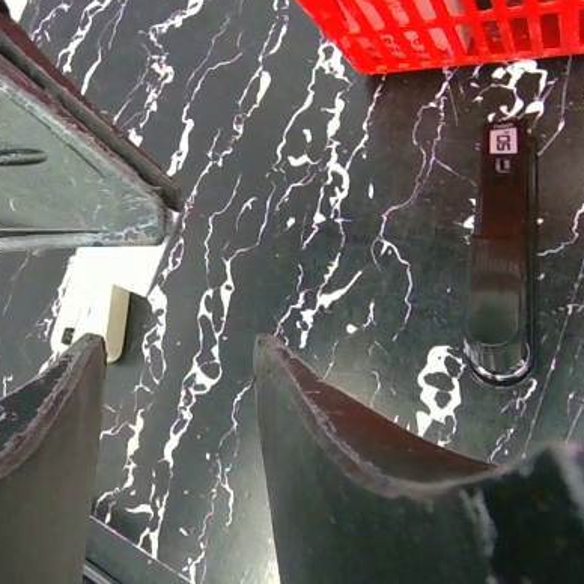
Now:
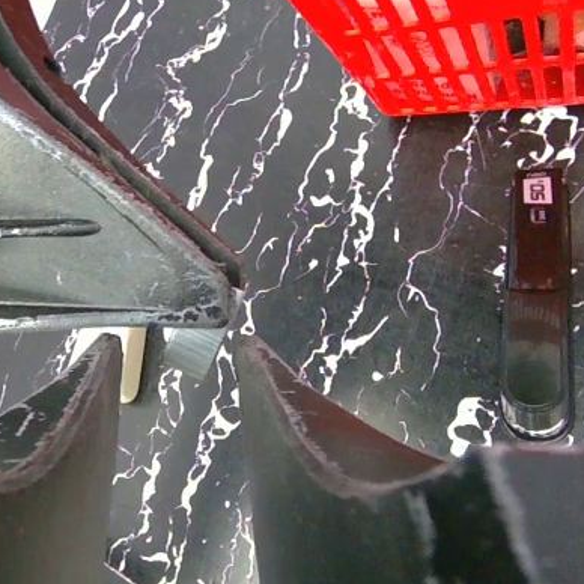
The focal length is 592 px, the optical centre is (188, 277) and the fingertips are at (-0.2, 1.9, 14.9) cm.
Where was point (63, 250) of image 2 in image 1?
[15, 179]
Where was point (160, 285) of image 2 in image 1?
[102, 208]
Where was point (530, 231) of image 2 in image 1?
[495, 181]
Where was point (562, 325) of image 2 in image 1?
[521, 270]
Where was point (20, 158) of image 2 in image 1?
out of view
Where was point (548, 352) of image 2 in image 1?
[507, 295]
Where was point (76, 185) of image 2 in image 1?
[23, 117]
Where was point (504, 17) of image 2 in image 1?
out of view
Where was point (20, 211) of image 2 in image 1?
out of view
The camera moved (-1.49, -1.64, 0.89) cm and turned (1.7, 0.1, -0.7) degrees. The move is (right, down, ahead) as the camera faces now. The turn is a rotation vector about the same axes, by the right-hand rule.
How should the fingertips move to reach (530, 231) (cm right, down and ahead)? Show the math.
Same point in image 1: (495, 181)
Lens distortion: small
Without the rotation = (495, 181) rotated by (-1.7, -0.1, 0.7) degrees = (493, 203)
Shift in x = 493 − 530 = -37 px
Pixels from centre = 493 − 188 = 305 px
Depth = (focal length × move right − pixels from centre × move ahead) ÷ shift = (592 × (-1.49) − 305 × 0.89) ÷ (-37) = (-882.08 − 271.45) ÷ (-37) = -1153.53 ÷ (-37) = 31.2 cm
Right of the camera ≈ 18.3 cm
Down from the camera ≈ -2.5 cm
Offset = (right, down, depth) − fingertips = (18.3, -2.5, 31.2) − (-0.2, 1.9, 14.9) = (18.5, -4.4, 16.3) cm
Would the fingertips close on that exact spot? no
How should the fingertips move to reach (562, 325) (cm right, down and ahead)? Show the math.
Same point in image 1: (521, 270)
Lens distortion: small
Without the rotation = (521, 270) rotated by (-1.7, -0.1, 0.7) degrees = (520, 292)
Shift in x = 520 − 562 = -42 px
Pixels from centre = 520 − 188 = 332 px
Depth = (focal length × move right − pixels from centre × move ahead) ÷ shift = (592 × (-1.49) − 332 × 0.89) ÷ (-42) = (-882.08 − 295.48) ÷ (-42) = -1177.56 ÷ (-42) = 28.0 cm
Right of the camera ≈ 17.9 cm
Down from the camera ≈ 2.3 cm
Offset = (right, down, depth) − fingertips = (17.9, 2.3, 28.0) − (-0.2, 1.9, 14.9) = (18.1, 0.4, 13.1) cm
Would the fingertips close on that exact spot? no
